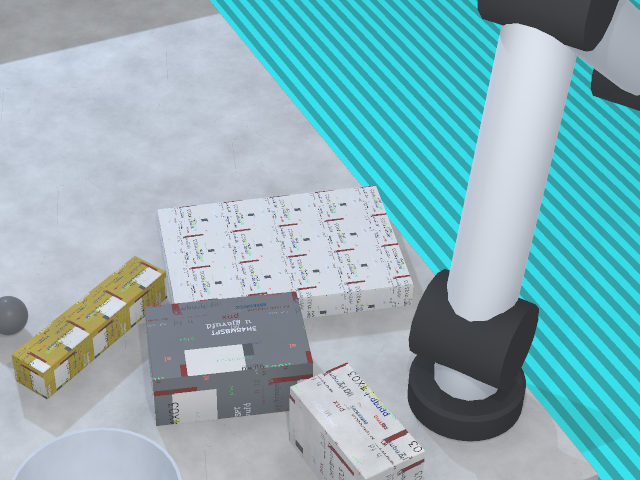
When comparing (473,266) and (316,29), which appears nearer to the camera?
(473,266)

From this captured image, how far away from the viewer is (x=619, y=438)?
2.168 metres

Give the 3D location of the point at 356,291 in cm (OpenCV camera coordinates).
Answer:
(3.8, 5.3, 143.0)

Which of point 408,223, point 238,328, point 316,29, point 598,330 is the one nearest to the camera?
point 238,328

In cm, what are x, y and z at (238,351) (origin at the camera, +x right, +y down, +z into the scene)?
(-7.7, 10.5, 130.8)

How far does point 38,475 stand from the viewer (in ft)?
4.054

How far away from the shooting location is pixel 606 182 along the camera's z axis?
2.663 m

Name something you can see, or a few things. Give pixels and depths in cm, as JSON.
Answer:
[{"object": "book", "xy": [288, 251], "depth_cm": 147.4}]

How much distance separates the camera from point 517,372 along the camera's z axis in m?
1.304

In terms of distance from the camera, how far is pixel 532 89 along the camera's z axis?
1.138 m

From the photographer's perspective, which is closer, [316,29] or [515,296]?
[515,296]

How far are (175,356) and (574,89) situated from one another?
1.786 meters

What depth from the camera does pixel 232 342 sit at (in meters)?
1.317

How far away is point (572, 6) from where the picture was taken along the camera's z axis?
1.081 m

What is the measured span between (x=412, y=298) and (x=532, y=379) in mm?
849

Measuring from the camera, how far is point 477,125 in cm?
279.6

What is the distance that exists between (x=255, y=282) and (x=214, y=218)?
0.372 ft

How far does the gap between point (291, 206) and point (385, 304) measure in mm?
167
